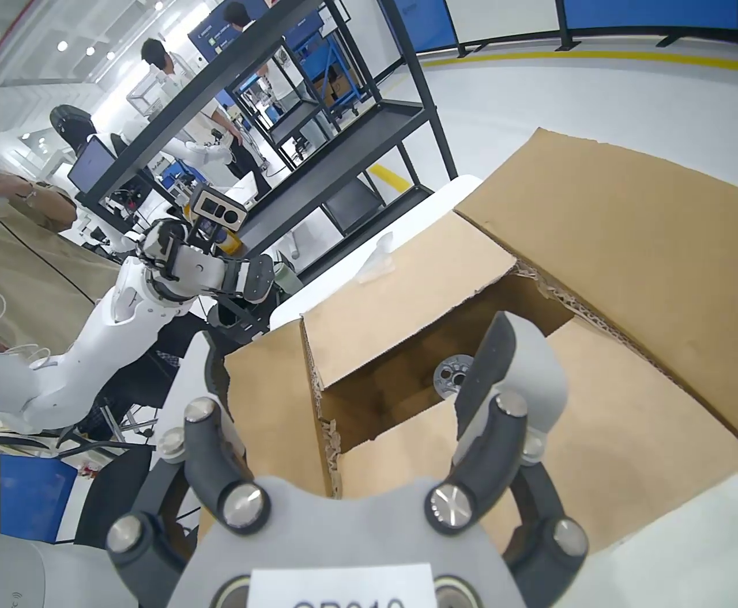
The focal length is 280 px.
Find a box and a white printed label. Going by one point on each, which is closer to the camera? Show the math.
Box: pixel (642, 452), depth ≈ 13.3 cm
White printed label: pixel (380, 585), depth ≈ 4.7 cm
Depths: 4.7 < 13.3
Closer to the camera: white printed label
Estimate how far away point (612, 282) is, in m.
0.18
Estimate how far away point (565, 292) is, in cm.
20.2
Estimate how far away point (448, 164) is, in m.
0.79
